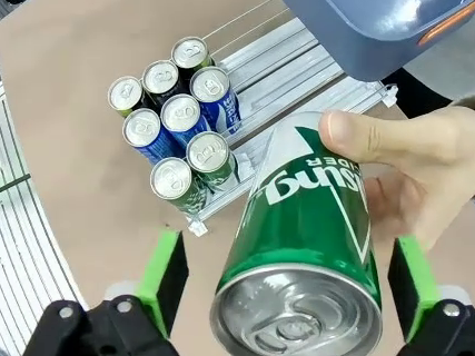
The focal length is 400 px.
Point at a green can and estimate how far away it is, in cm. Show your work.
Pixel: (175, 184)
Opposite edges: (166, 199), (193, 172)
Span in the image = sqrt((193 - 166)^2 + (199 - 172)^2) = 38 px
True span ≈ 4.6 cm
Depth = focal length * true span / span in the image = 400 * 4.6 / 38 = 48.4 cm
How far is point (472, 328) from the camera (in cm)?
8.7
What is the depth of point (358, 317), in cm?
10.4
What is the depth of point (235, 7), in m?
0.715
